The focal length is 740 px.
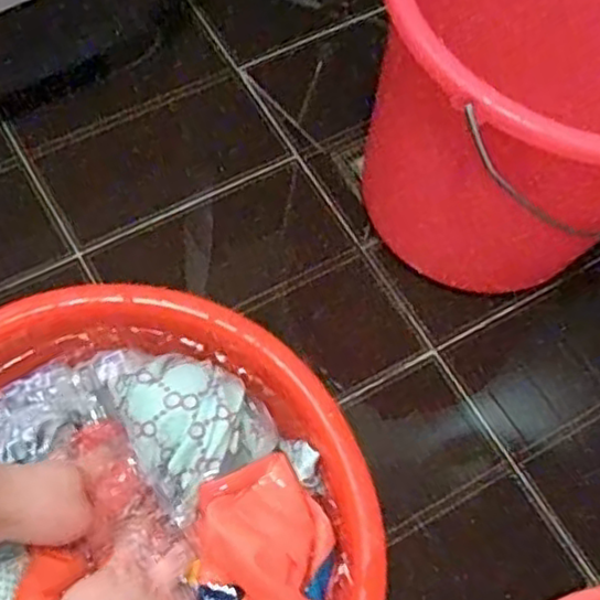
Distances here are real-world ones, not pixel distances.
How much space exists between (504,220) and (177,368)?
1.557 ft

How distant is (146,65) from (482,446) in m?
0.60

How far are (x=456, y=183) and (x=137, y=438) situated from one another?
0.50m

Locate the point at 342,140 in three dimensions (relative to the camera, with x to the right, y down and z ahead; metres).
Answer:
(0.051, -0.198, 0.980)

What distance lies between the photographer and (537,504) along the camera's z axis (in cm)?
78.6

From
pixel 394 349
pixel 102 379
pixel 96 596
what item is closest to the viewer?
pixel 96 596

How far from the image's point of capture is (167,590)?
18.32 inches

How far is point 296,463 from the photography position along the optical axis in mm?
513

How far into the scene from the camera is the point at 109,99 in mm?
929

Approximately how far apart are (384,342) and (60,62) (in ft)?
1.66

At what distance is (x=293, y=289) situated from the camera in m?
0.89

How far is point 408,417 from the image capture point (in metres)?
0.84

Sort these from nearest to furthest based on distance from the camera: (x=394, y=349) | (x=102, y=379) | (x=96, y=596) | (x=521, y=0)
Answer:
(x=96, y=596)
(x=102, y=379)
(x=521, y=0)
(x=394, y=349)

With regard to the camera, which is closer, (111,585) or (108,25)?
(111,585)

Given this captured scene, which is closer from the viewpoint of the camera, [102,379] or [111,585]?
[111,585]

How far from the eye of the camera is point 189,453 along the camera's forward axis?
49.9 cm

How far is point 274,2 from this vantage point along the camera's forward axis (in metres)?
1.12

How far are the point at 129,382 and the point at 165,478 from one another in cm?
7.3

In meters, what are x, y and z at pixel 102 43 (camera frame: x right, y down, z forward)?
(-0.238, -0.301, 0.904)

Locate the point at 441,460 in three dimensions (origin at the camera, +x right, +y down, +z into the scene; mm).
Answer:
(154, 179, 813)

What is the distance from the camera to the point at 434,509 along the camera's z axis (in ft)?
2.58

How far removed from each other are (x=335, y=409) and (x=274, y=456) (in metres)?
0.06

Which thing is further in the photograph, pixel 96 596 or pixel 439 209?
pixel 439 209
